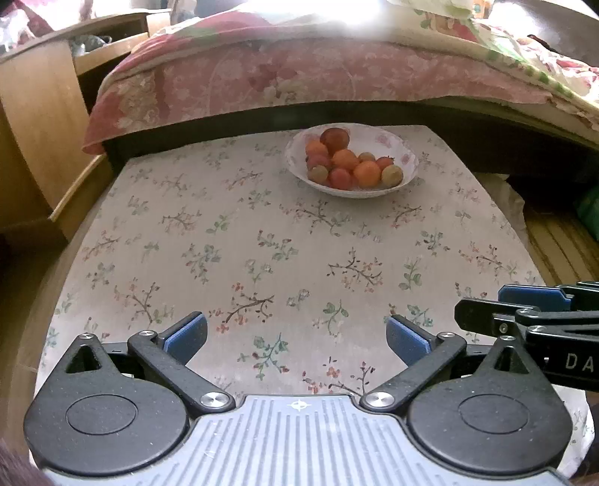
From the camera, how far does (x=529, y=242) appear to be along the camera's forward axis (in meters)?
0.637

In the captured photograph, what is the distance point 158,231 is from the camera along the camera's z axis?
0.318 meters

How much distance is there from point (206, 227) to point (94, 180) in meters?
0.799

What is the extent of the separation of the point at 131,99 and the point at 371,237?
457mm

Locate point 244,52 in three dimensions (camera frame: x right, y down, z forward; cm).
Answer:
(-8.9, -32.8, 36.8)

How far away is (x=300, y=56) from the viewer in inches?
14.95

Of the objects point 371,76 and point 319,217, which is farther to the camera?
point 371,76

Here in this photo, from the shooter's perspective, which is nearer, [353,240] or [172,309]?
[172,309]

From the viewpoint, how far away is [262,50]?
0.367 m

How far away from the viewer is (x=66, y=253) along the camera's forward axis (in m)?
0.654

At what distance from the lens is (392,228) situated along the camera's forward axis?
310 millimetres

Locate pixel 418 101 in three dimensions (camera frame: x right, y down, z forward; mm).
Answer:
(224, -281, 433)

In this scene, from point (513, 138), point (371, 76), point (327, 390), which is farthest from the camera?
point (513, 138)

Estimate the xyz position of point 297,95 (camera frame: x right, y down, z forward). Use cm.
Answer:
(-0.1, -26.1, 41.4)

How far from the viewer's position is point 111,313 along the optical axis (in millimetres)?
241

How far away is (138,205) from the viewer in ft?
1.155

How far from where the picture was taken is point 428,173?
0.376 m

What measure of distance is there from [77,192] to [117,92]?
0.529 metres

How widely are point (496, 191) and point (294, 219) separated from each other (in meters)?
0.734

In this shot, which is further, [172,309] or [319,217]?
[319,217]

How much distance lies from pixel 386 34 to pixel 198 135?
38.4 centimetres

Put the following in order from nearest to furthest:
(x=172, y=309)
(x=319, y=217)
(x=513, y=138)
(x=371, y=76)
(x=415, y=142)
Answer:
(x=172, y=309), (x=319, y=217), (x=371, y=76), (x=415, y=142), (x=513, y=138)

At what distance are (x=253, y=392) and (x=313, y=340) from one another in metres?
0.068
